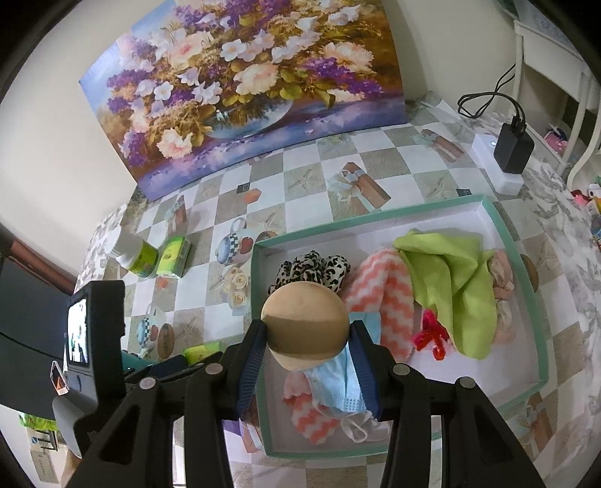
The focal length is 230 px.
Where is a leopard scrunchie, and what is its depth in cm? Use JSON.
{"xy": [312, 268], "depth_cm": 21.6}
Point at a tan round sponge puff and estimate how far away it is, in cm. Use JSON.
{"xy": [305, 325], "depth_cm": 11.4}
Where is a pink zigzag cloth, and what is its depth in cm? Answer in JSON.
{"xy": [376, 289], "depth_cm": 20.1}
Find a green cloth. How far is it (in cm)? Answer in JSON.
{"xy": [451, 278], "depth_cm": 19.3}
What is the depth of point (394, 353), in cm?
18.9
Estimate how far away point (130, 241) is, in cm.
28.2
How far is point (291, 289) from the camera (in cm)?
12.0
